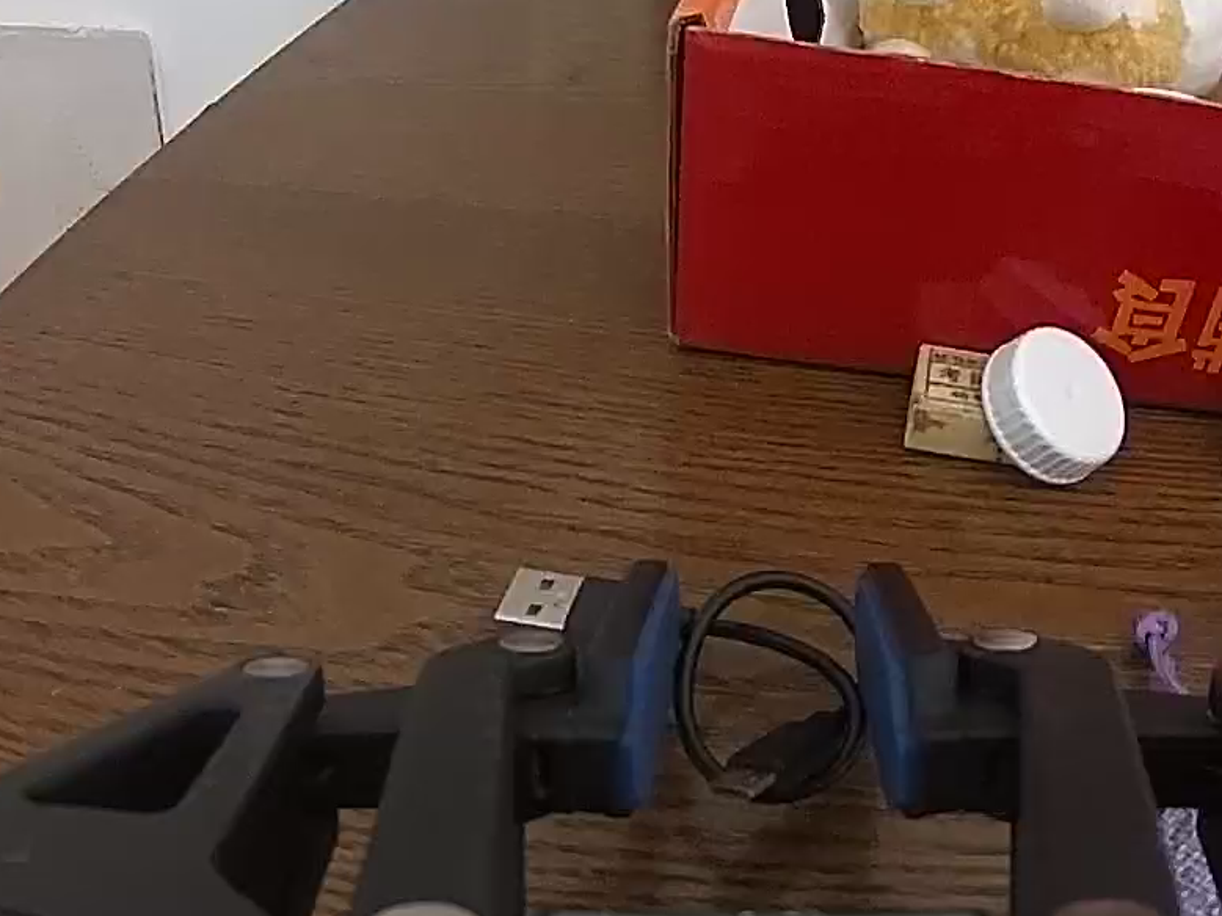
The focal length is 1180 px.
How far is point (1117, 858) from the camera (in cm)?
6.7
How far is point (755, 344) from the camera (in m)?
0.245
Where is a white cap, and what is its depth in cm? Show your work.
Location: (1054, 403)
Edge pixels: (1012, 339), (1091, 471)
Size in the image = √((1091 - 1012)² + (471 - 339)²) = 154 px
Real size ≈ 2.9 cm
Distance from the camera = focal length · real size / size in the image = 1180 · 2.9 / 154 = 22.2 cm
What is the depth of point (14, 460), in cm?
20.1
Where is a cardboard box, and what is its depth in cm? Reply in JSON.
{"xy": [861, 206], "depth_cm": 22.2}
